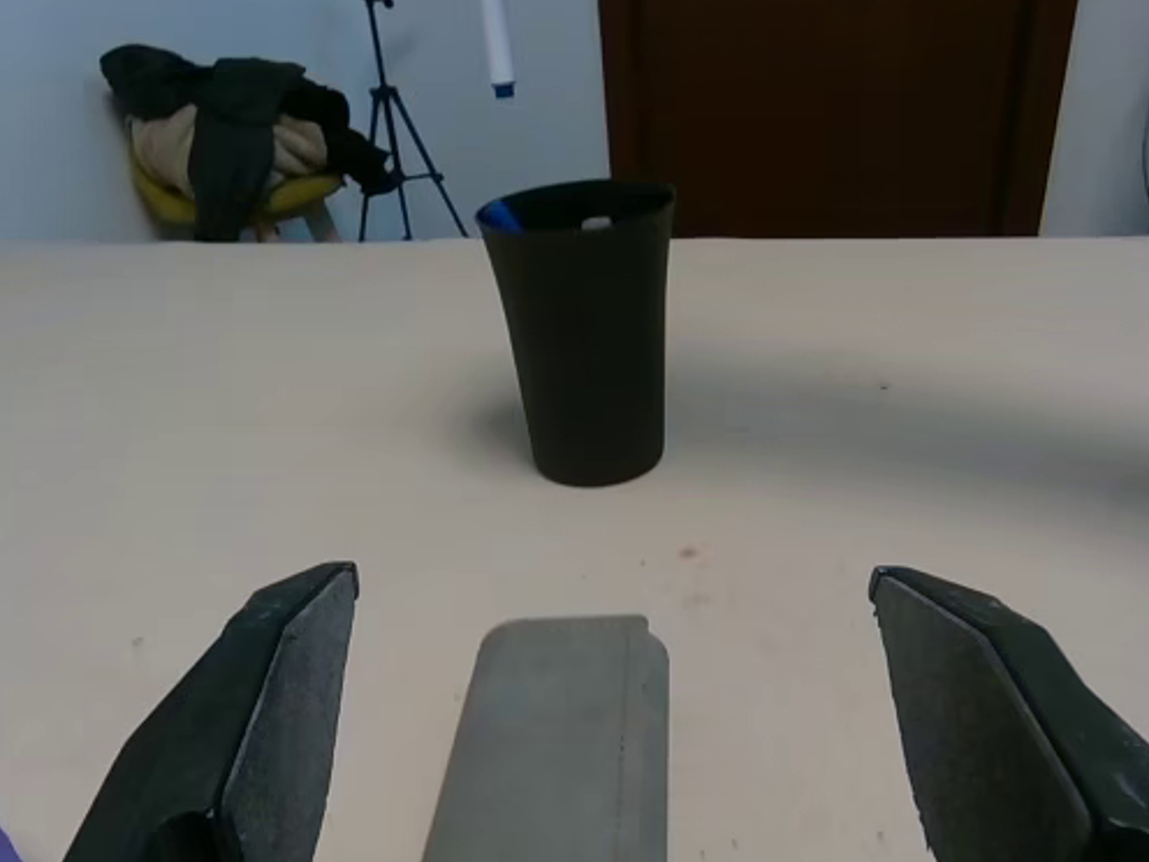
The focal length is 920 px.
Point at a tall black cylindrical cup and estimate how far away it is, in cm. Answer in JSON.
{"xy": [577, 253], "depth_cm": 33.0}
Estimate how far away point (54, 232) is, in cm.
154.3
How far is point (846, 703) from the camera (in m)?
0.269
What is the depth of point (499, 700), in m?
0.250
